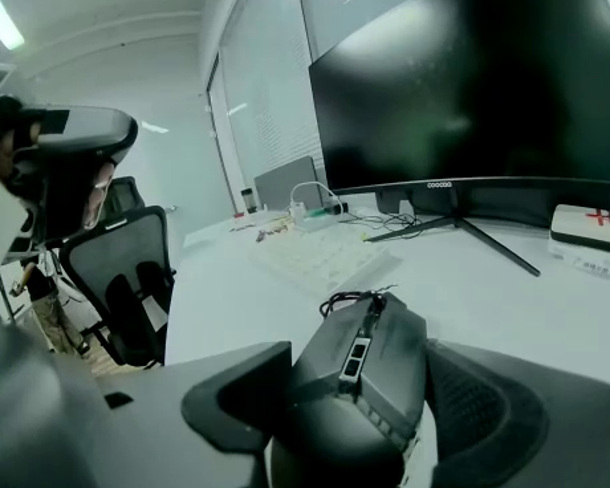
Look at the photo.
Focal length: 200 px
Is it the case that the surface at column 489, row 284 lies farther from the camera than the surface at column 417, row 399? Yes.
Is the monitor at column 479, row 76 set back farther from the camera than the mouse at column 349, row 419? Yes.
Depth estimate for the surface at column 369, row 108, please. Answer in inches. Approx. 13.6 inches.
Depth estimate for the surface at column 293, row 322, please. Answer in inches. Approx. 9.8 inches.
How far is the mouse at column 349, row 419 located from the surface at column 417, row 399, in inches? Approx. 1.0 inches.
